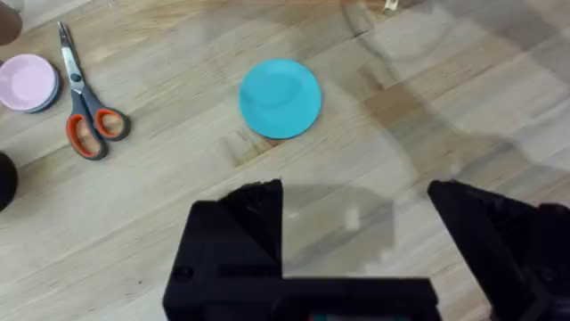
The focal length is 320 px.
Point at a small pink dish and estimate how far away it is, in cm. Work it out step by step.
Pixel: (27, 83)
Opposite edges: (30, 53), (30, 112)
Span in the image = 112 − 53 = 59 px
True span ≈ 8.3 cm
Distance = focal length × true span ÷ span in the image = 320 × 8.3 ÷ 59 = 45.0 cm
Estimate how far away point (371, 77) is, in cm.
46.5
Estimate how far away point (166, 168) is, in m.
0.443
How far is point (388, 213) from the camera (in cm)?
43.7
